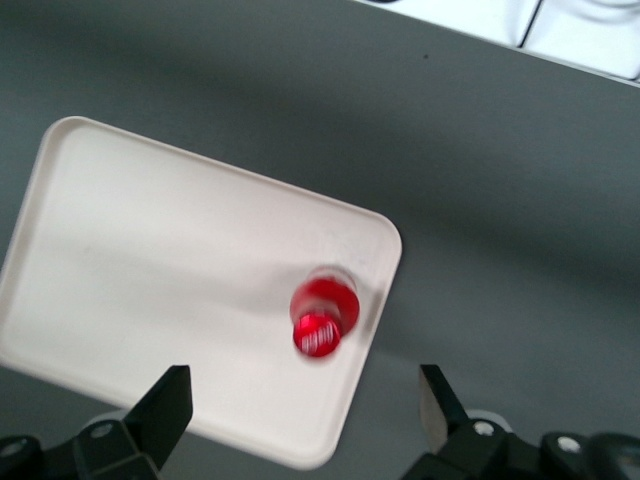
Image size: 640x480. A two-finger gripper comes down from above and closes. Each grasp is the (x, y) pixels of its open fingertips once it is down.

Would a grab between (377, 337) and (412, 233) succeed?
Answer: No

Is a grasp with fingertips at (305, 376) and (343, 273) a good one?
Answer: Yes

